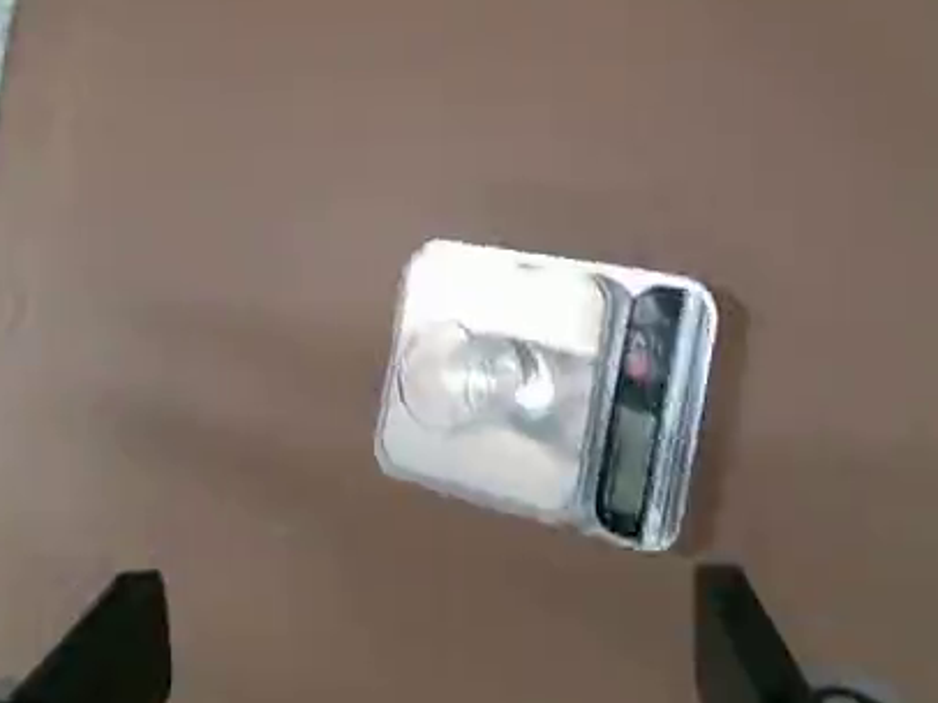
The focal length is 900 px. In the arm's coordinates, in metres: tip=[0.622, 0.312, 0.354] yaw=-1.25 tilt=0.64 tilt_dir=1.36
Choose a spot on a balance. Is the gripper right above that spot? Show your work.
Balance: pixel (544, 394)
Where the gripper would land: (854, 478)
Error right in the picture ~ -0.157 m
Error up in the picture ~ 0.046 m
Picture right, in the arm's axes = (cos(yaw), sin(yaw)) = (cos(-1.25), sin(-1.25)) = (0.315, -0.949)
Picture up, in the arm's axes = (-sin(yaw), cos(yaw)) = (0.949, 0.315)
Move = error right * picture right + error up * picture up = -0.157 * (0.315, -0.949) + 0.046 * (0.949, 0.315) = (-0.006, 0.163) m
Goal = tip + move = (0.622, 0.312) + (-0.006, 0.163) = (0.616, 0.475) m
Distance to move = sqrt((-0.006)**2 + 0.163**2) = 0.163 m
Lined up (within 0.02 m)? 0.163 >= 0.02, so no
